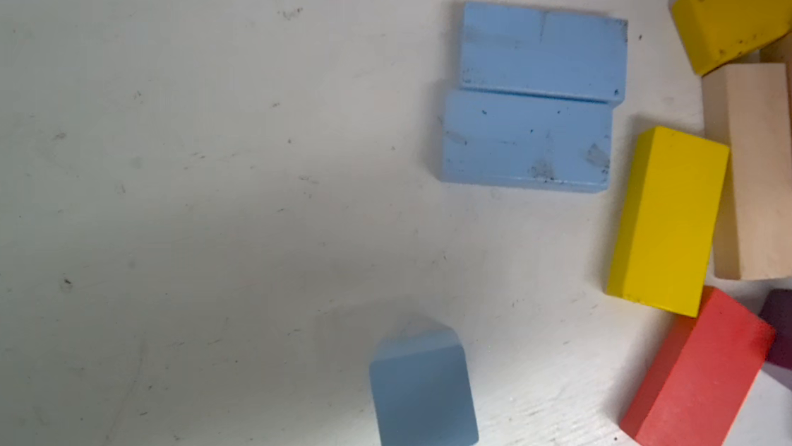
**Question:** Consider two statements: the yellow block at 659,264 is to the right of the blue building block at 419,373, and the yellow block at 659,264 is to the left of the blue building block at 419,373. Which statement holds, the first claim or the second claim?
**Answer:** The first claim

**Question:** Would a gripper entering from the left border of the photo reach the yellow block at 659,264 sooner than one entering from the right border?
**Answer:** No

